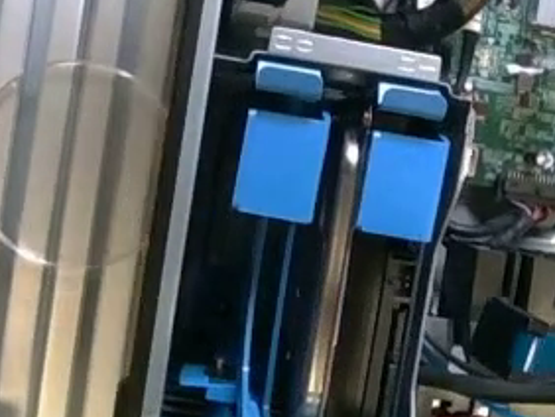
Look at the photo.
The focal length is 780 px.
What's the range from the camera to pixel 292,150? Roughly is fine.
Roughly 20 cm from the viewpoint.
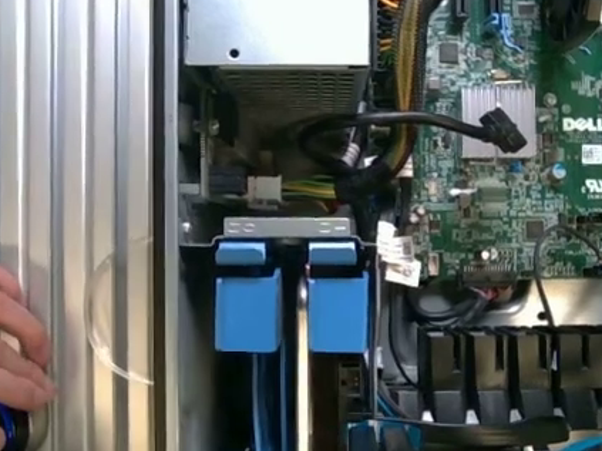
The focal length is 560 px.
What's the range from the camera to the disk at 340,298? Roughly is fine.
Roughly 20 cm from the viewpoint.
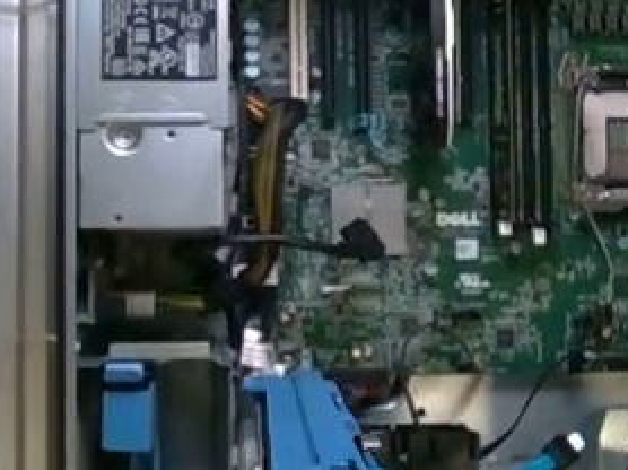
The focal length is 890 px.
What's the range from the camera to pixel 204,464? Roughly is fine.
Roughly 42 cm from the viewpoint.
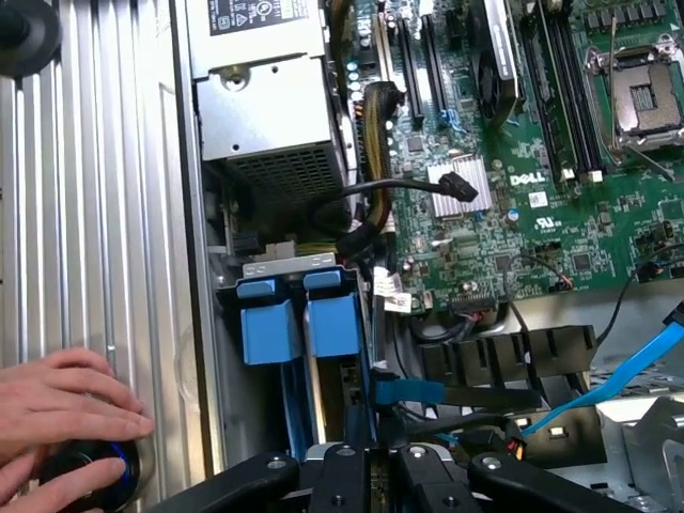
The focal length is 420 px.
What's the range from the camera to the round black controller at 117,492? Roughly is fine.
Roughly 32 cm from the viewpoint.
